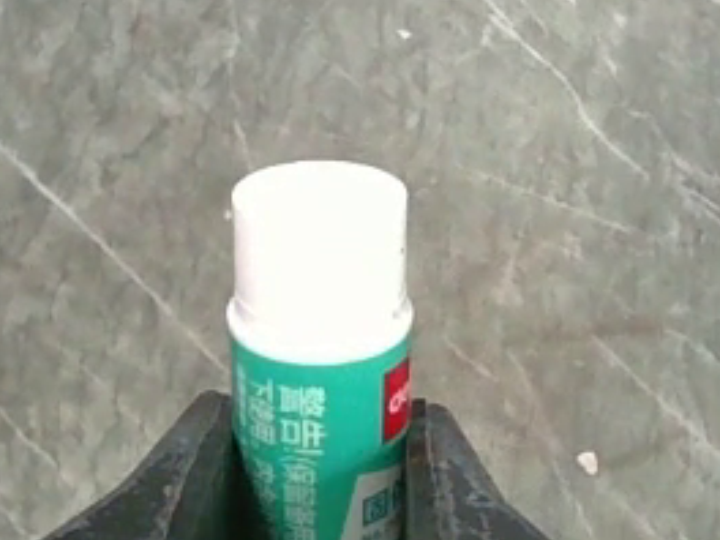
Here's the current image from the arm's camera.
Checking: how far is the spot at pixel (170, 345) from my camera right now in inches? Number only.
18.3

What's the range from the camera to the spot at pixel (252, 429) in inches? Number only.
4.9

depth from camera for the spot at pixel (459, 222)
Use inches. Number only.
20.7

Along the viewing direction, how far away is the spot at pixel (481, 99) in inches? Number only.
22.0

